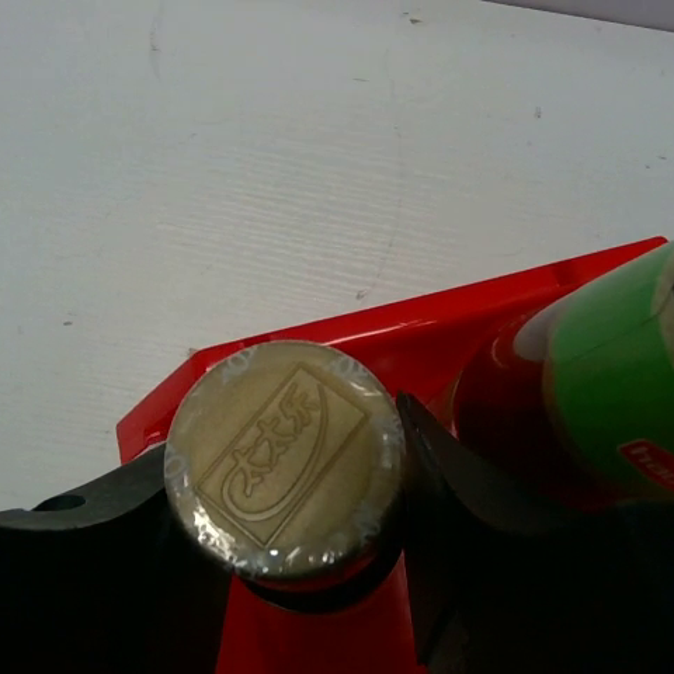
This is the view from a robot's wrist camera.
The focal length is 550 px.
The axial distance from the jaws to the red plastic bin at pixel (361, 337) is 16 millimeters.
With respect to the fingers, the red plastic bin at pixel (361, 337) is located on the right.
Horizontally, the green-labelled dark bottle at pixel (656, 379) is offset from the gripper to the right.
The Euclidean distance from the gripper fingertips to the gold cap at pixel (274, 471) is 70 millimeters.
